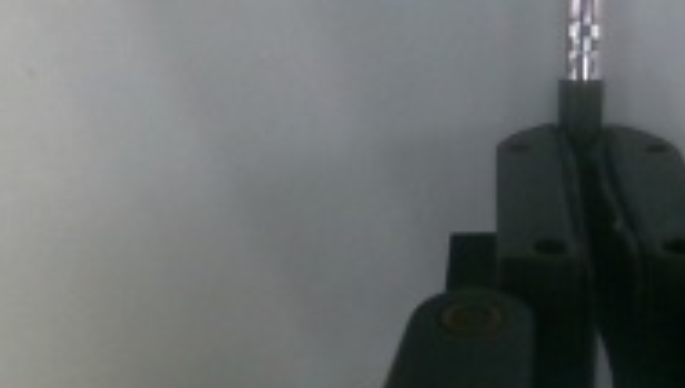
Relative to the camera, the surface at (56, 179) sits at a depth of 5 inches.
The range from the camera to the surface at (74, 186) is 5 inches.
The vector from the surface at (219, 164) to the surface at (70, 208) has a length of 1 inch.
